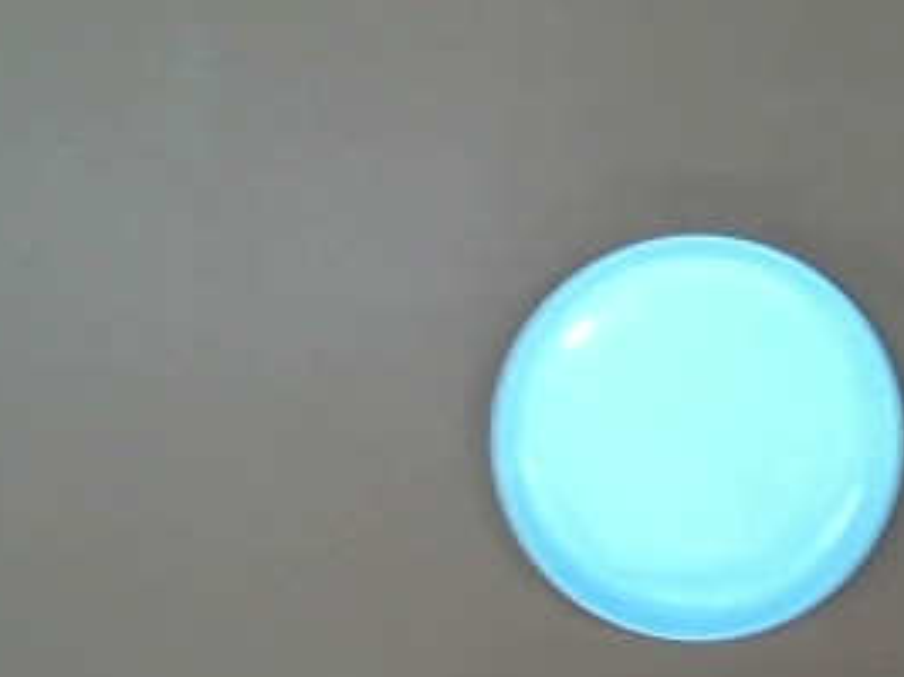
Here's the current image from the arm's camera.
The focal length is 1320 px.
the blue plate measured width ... 18.9 cm
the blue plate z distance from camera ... 60.9 cm
